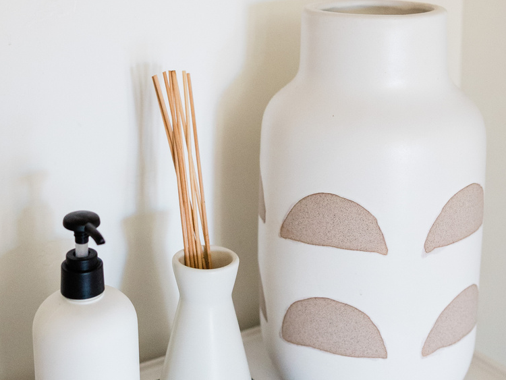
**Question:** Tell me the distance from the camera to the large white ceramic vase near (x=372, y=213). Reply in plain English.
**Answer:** Depth: 73.5 centimeters.

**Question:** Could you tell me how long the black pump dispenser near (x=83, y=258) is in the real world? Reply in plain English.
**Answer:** Probably 5.3 centimeters.

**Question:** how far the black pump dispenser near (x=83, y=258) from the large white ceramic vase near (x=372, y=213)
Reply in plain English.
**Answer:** It comes to 18.2 centimeters.

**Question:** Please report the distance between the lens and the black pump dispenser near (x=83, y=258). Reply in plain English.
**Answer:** 67.9 centimeters, roughly.

